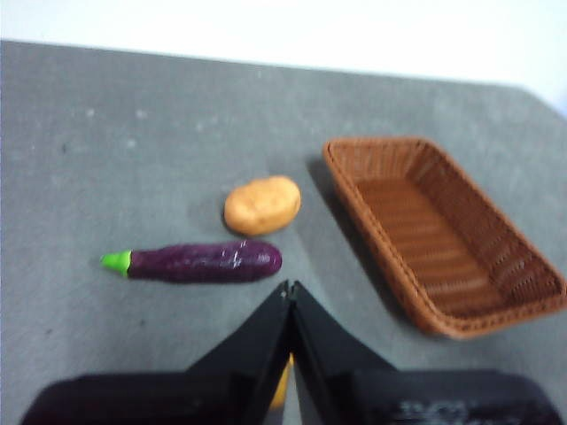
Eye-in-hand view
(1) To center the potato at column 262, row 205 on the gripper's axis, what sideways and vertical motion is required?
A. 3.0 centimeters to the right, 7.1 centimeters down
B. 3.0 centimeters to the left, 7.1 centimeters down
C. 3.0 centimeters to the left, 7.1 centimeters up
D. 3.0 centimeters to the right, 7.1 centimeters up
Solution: B
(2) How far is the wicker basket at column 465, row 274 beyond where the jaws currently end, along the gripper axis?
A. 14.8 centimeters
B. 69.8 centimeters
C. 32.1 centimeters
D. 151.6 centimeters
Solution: C
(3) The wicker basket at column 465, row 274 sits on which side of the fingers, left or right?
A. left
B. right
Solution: B
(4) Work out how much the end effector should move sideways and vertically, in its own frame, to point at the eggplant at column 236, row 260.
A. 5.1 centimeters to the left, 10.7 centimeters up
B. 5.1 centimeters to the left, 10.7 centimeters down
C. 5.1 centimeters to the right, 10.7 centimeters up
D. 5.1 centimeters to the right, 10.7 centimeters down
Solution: B
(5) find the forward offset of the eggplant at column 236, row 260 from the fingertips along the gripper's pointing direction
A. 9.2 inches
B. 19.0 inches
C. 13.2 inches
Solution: A
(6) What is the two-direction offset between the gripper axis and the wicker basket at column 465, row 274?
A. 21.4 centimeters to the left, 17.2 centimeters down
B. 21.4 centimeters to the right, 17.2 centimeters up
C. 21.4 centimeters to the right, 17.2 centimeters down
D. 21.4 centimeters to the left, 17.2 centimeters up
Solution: C
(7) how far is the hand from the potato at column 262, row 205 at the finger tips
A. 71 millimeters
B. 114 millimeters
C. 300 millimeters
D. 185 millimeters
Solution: C
